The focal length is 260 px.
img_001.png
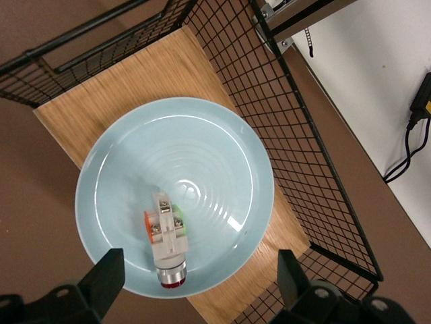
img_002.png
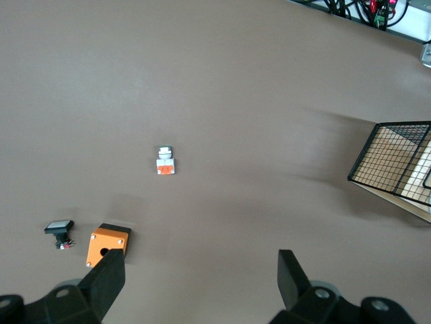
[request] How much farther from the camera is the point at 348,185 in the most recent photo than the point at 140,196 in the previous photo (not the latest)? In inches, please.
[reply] 16.6
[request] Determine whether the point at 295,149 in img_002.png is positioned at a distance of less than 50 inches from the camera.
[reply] Yep
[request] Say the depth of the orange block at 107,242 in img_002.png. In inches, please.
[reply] 22.1
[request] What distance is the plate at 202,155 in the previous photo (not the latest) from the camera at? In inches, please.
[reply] 10.0
